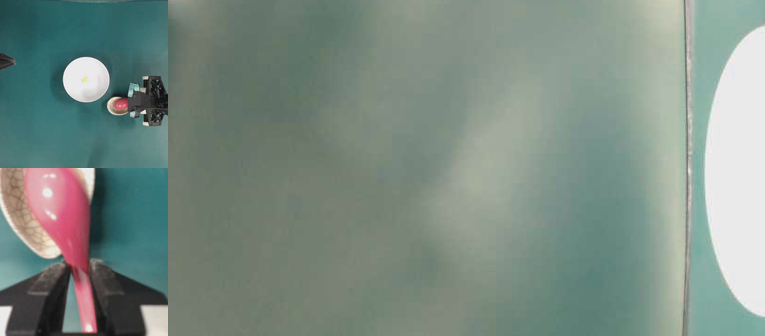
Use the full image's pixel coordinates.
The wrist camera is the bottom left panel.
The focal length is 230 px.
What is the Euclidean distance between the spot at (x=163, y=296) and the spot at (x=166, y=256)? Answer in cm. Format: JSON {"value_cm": 13.0}
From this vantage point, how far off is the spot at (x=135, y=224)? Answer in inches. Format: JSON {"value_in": 7.7}
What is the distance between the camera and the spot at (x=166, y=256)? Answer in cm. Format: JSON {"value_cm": 20.7}
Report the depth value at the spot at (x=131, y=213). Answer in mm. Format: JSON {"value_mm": 193}
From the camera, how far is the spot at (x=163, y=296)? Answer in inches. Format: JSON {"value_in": 3.3}
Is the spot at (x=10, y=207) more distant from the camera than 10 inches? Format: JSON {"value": false}
